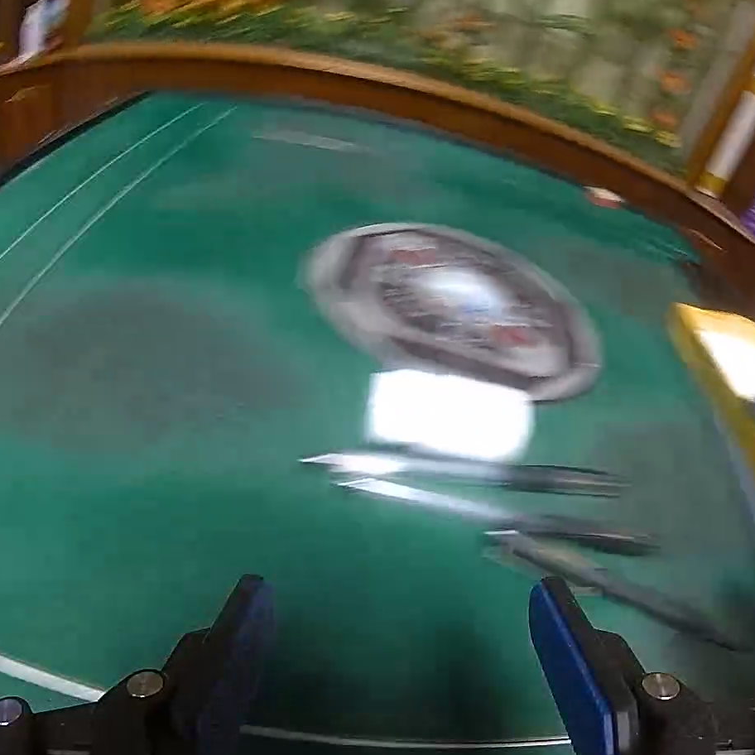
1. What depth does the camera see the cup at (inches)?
Depth: 9.5 in.
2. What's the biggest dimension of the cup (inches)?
Roughly 3.3 in at its longest.
